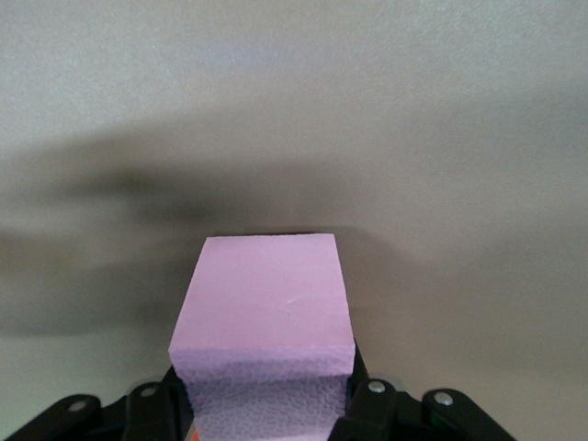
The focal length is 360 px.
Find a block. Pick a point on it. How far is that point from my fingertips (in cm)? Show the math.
Where the fingertips would meet: at (272, 351), depth ~ 16.4 cm
Block: at (262, 346), depth ~ 11.0 cm
Forward = object depth - fingertip depth = 11.0 - 16.4 = -5.4 cm
Right of the fingertips ~ 0.0 cm
Down from the fingertips ~ -2.1 cm
Distance = sqrt(forward**2 + right**2 + down**2) = sqrt((-5.4)**2 + 0.0**2 + (-2.1)**2) = 5.8 cm
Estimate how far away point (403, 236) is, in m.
0.17
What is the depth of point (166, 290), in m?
0.19
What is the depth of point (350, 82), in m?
0.15
